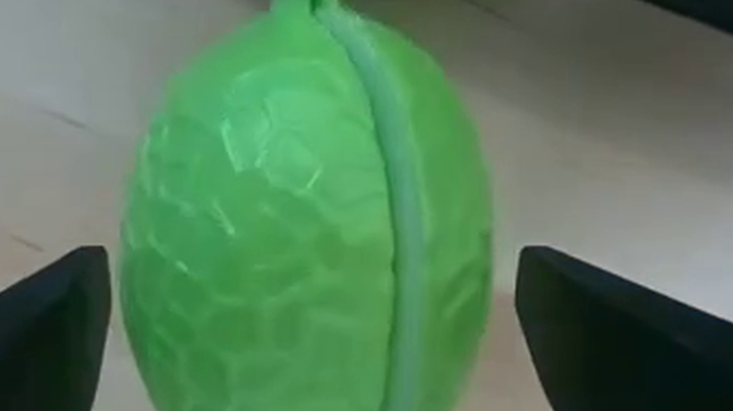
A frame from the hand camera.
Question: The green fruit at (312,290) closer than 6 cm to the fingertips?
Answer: Yes

